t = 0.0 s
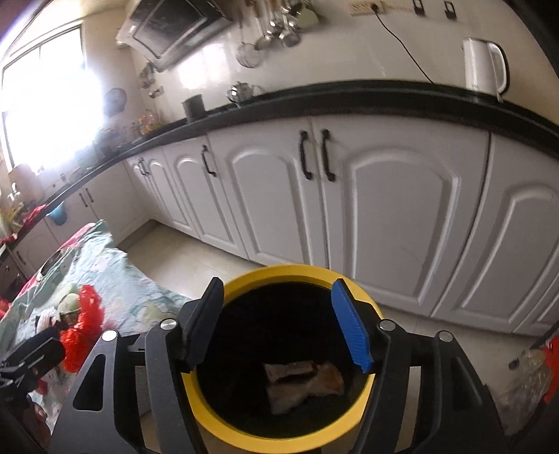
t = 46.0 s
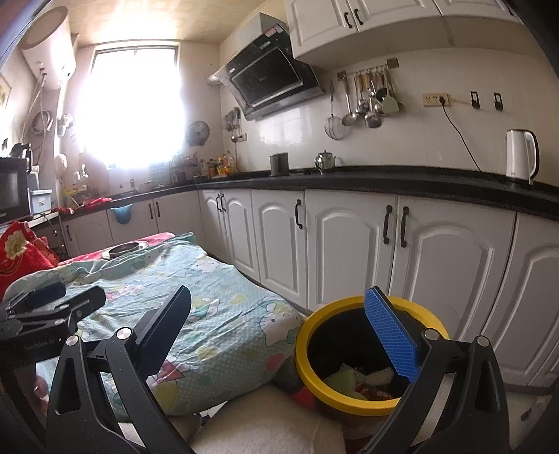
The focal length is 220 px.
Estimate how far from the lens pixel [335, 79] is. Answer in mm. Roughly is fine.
The depth is 1131 mm.
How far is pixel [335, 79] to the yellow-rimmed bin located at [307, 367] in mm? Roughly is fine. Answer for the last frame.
My estimate is 1513 mm.
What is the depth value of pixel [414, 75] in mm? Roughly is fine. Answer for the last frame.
It's about 751 mm away.
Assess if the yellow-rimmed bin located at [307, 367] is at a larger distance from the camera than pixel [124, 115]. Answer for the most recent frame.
Nope.
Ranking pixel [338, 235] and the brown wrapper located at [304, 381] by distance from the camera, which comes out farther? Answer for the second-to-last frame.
That would be pixel [338, 235].
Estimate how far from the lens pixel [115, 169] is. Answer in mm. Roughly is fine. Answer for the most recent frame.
Roughly 1671 mm from the viewpoint.
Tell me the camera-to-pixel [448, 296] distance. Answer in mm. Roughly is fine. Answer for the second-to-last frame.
I'd say 456 mm.
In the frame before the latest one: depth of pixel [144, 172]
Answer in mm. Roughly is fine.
Maybe 1177 mm.
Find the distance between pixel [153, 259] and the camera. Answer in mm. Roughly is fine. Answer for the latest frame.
Depth: 561 mm.
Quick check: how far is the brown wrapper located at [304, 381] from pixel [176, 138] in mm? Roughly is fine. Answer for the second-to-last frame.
Close to 912 mm.
